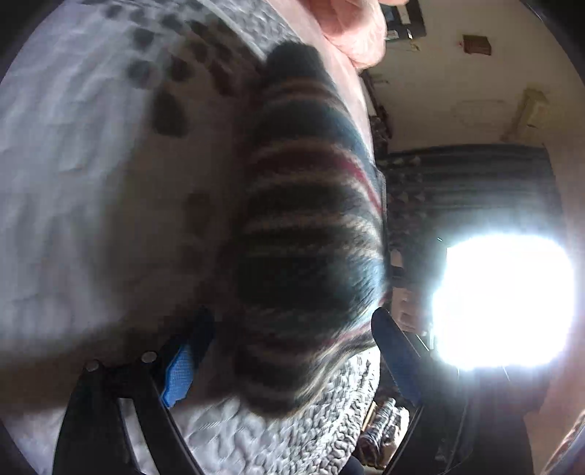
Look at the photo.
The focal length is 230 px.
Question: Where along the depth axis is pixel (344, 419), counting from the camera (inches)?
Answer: Around 17.1in

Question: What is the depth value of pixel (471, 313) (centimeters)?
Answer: Around 180.6cm

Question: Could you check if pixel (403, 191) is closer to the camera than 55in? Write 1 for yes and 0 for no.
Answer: 0

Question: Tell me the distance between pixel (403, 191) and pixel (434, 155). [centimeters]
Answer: Around 60.3cm

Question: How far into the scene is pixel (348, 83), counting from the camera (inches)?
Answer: Around 19.6in

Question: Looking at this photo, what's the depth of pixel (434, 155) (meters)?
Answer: Around 1.985m

